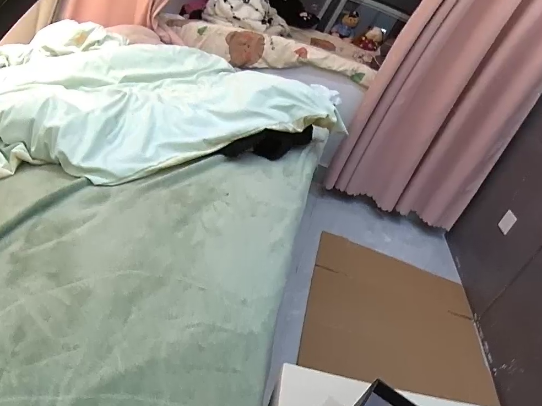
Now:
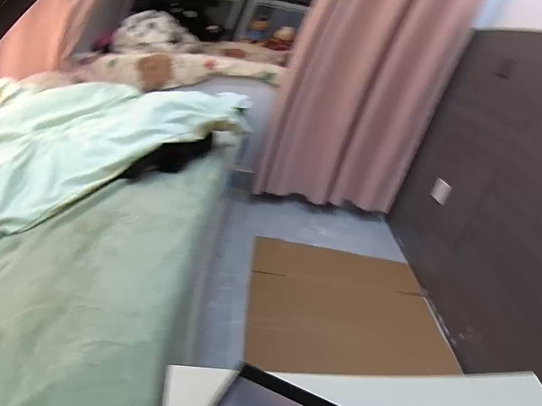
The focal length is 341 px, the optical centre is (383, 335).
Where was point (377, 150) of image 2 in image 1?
[452, 168]
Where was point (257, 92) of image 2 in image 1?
[345, 89]
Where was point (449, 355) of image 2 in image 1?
[489, 384]
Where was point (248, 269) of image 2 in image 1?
[313, 262]
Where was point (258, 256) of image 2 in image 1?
[322, 251]
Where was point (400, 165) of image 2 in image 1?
[471, 187]
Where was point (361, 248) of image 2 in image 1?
[421, 261]
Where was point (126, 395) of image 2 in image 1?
[236, 385]
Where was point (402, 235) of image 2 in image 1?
[461, 256]
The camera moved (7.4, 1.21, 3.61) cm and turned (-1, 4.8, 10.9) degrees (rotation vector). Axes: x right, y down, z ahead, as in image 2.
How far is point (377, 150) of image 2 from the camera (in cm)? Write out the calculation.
Match in image 1: (452, 168)
Lens distortion: too large to triangulate
Depth ≈ 141.9 cm
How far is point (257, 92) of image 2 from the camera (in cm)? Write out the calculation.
Match in image 1: (345, 89)
Lens distortion: too large to triangulate
Depth ≈ 112.1 cm
